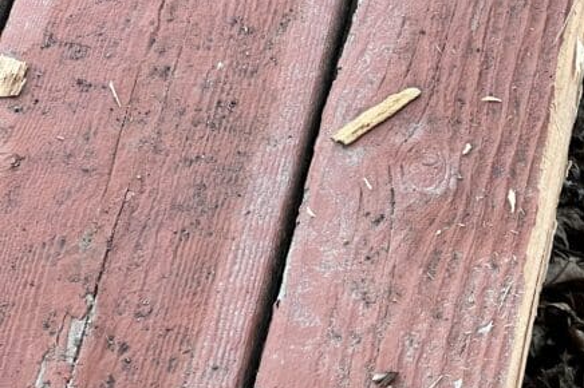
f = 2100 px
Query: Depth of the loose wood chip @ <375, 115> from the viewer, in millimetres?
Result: Approximately 1117 mm.
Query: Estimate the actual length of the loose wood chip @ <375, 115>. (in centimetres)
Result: Approximately 5.3 cm.
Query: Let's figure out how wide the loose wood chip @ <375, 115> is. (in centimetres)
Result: Approximately 1.1 cm.
